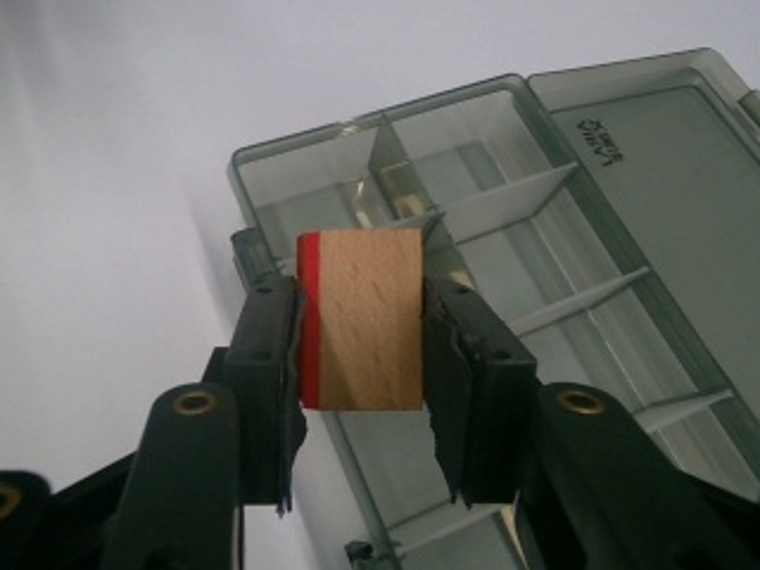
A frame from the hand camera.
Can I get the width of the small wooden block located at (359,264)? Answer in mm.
Roughly 19 mm.
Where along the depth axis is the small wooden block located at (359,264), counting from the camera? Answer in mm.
Roughly 86 mm.
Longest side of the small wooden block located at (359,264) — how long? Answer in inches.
Roughly 1.2 in.
